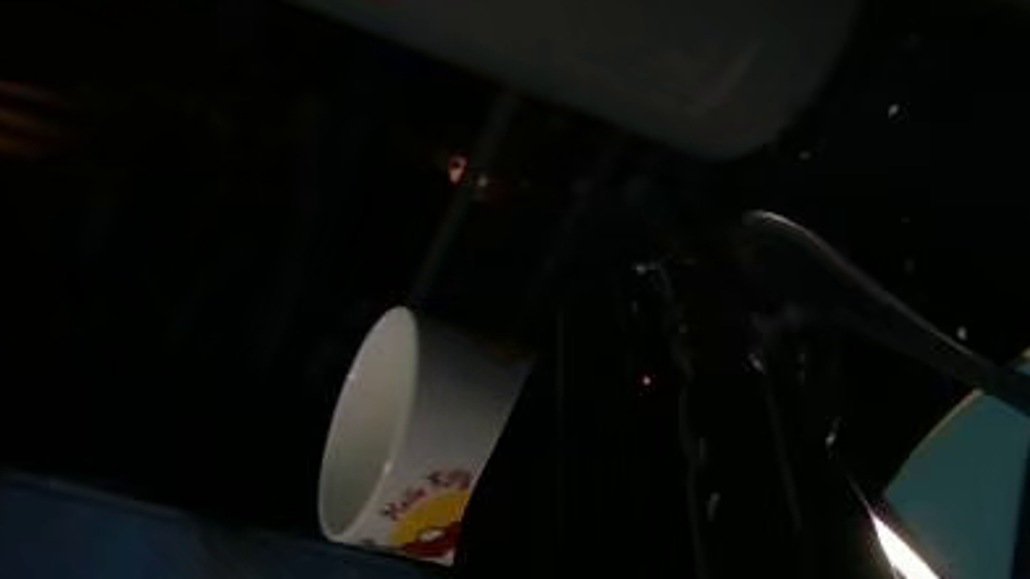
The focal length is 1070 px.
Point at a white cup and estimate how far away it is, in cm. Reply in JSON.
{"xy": [428, 399], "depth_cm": 35.6}
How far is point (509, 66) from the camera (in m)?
0.337
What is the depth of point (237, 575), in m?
0.387
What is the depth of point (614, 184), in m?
0.452
